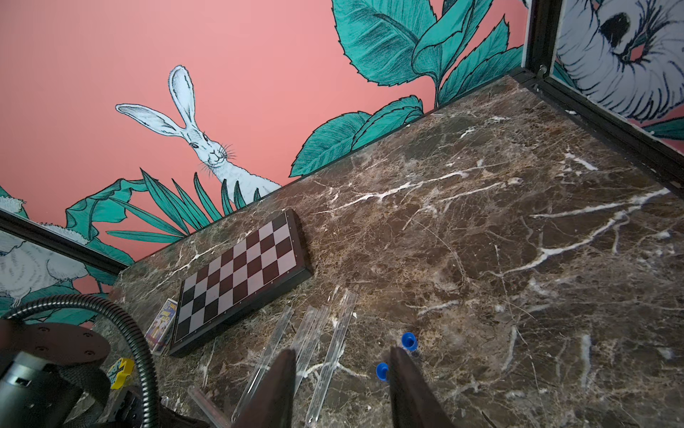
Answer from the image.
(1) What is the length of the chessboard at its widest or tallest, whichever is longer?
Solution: 28.4 cm
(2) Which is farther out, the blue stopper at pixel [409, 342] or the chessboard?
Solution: The chessboard
